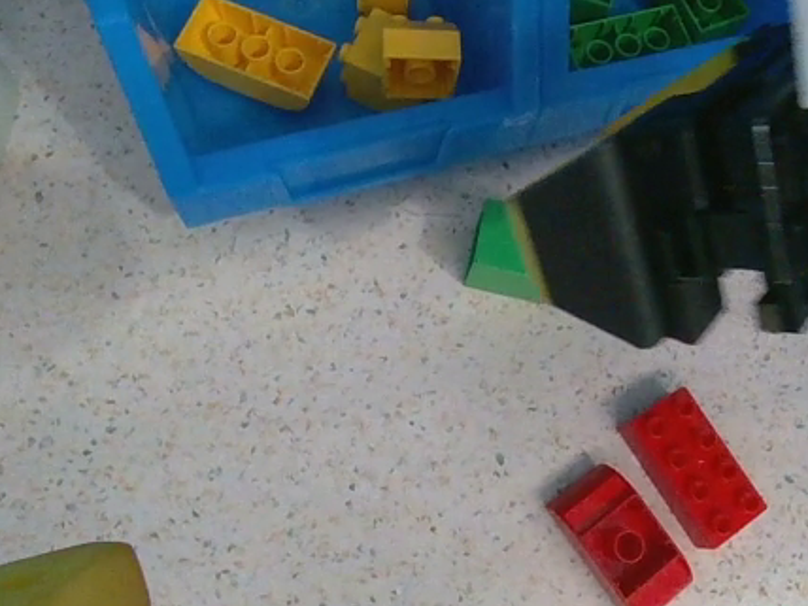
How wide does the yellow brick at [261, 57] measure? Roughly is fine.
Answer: Approx. 4 cm.
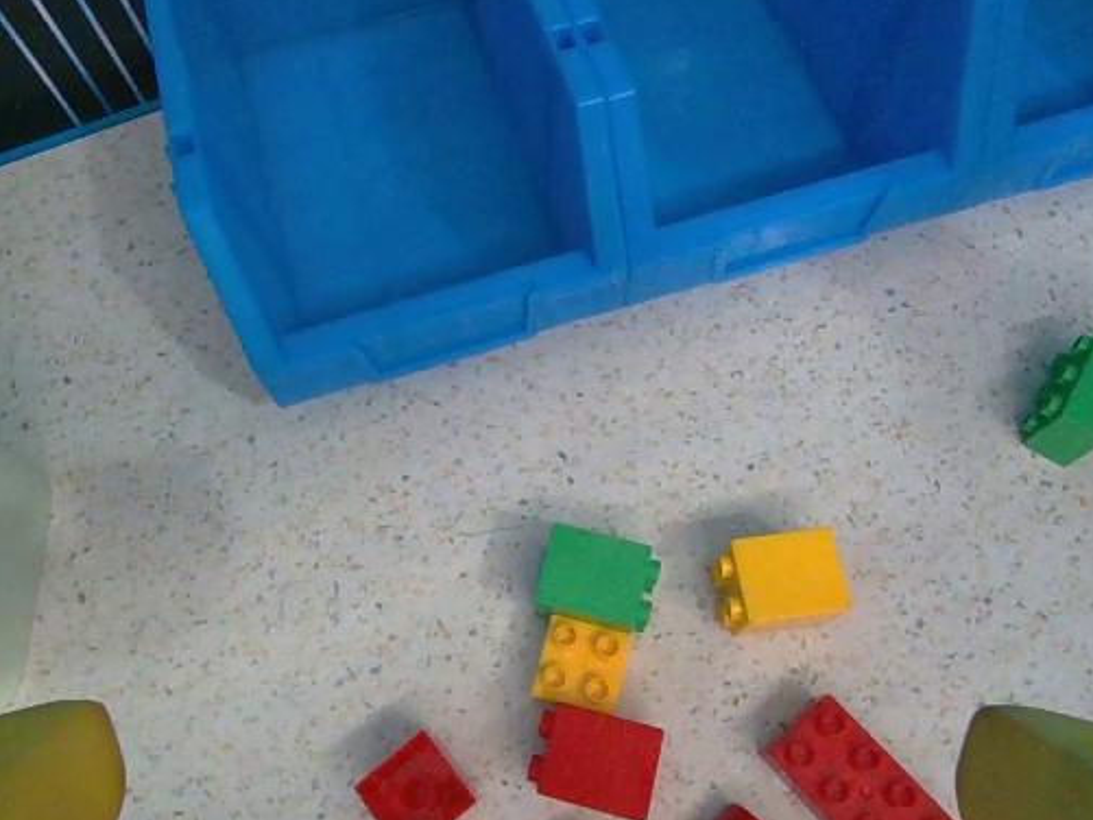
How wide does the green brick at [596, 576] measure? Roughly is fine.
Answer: Approx. 4 cm.
